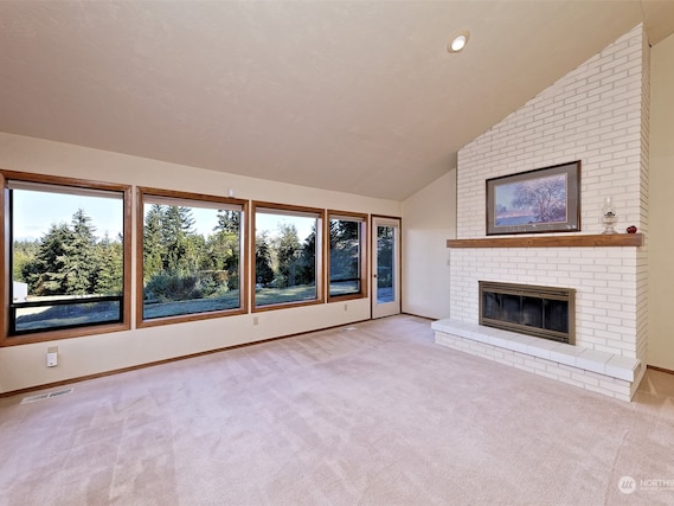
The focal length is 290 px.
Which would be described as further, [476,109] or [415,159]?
[415,159]

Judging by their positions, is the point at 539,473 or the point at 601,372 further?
the point at 601,372

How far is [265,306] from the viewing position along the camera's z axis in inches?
172

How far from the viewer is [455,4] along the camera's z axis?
229 cm

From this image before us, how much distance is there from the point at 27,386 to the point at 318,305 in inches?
138

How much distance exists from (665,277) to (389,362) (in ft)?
10.4

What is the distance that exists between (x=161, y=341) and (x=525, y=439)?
12.0 ft

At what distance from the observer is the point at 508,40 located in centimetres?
272

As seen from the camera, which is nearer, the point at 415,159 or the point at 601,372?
the point at 601,372

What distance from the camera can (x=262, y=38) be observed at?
7.36ft

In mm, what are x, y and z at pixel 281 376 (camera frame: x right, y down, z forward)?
(-600, 1309, 3085)

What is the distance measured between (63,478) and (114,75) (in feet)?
9.21

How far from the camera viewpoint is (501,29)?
258 centimetres

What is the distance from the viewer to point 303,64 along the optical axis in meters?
2.54

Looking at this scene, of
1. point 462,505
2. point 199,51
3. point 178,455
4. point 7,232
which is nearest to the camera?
point 462,505

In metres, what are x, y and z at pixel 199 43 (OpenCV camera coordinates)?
(-1.04, -1.58, 2.17)

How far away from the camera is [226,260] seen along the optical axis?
4085 mm

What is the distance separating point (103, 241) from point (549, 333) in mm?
5129

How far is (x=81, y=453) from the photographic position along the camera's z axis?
6.11 feet

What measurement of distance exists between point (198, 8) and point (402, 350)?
4001mm

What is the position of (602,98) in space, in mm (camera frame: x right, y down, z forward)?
(2765, -1610, 3167)

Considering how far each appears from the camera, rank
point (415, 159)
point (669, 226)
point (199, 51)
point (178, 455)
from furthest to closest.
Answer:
point (415, 159), point (669, 226), point (199, 51), point (178, 455)

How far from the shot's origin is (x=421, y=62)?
274 centimetres
